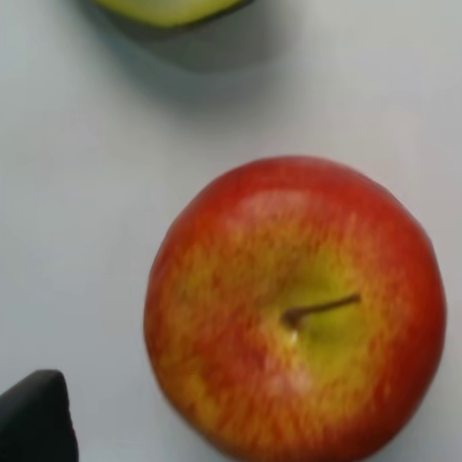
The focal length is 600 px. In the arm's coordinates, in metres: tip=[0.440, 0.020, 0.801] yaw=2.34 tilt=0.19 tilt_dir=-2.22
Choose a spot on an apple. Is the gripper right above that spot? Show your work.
Apple: at (294, 308)
Where the gripper would land: (313, 345)
Offset right in the image ≈ -0.004 m
Offset up in the image ≈ 0.007 m
Image right, in the arm's axes = (cos(yaw), sin(yaw)) = (cos(2.34), sin(2.34)) = (-0.696, 0.718)
Image up, in the arm's axes = (-sin(yaw), cos(yaw)) = (-0.718, -0.696)
Move = offset right × image right + offset up × image up = -0.004 × (-0.696, 0.718) + 0.007 × (-0.718, -0.696) = (-0.002, -0.008) m
Target = tip + move = (0.440, 0.020) + (-0.002, -0.008) = (0.438, 0.012) m
Length of the move = √((-0.002)² + (-0.008)²) = 0.008 m
Lined up (within 0.02 m)? 0.008 < 0.02, so yes
